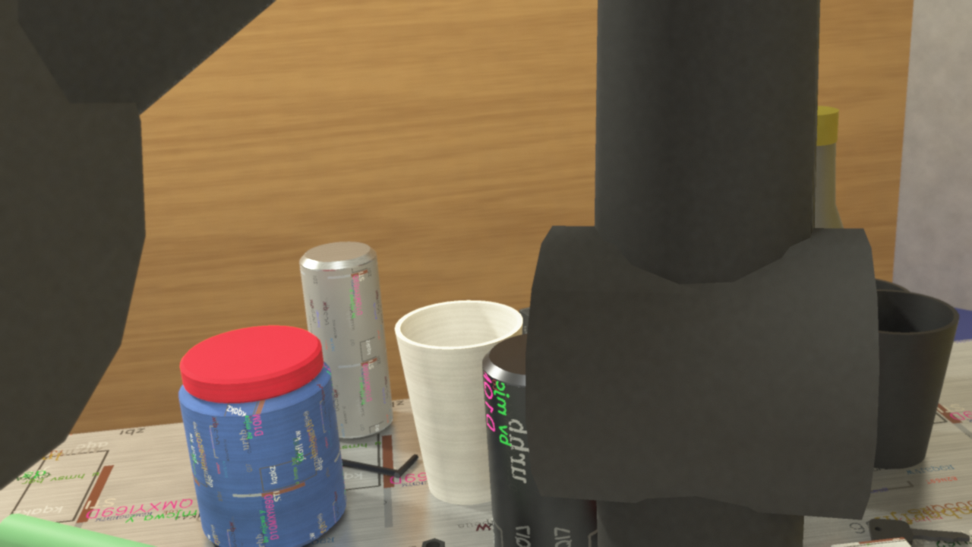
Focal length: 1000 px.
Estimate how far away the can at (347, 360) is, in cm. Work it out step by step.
Real size ≈ 14.0 cm
Edges: (336, 242), (356, 439)
Size in pixels = sqrt((356 - 336)^2 + (439 - 242)^2) = 198 px
Depth = focal length * real size / size in pixels = 1000 * 14.0 / 198 = 70.7 cm
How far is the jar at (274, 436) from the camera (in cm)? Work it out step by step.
Real size ≈ 8.5 cm
Edges: (188, 447), (337, 429)
Size in pixels = sqrt((337 - 188)^2 + (447 - 429)^2) = 150 px
Depth = focal length * real size / size in pixels = 1000 * 8.5 / 150 = 56.7 cm
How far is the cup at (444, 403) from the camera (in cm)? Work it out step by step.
Real size ≈ 12.1 cm
Edges: (429, 488), (463, 301)
Size in pixels = sqrt((463 - 429)^2 + (488 - 301)^2) = 190 px
Depth = focal length * real size / size in pixels = 1000 * 12.1 / 190 = 63.7 cm
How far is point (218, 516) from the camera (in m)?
0.58
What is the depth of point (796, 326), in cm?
27.9
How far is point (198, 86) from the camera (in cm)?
97.9
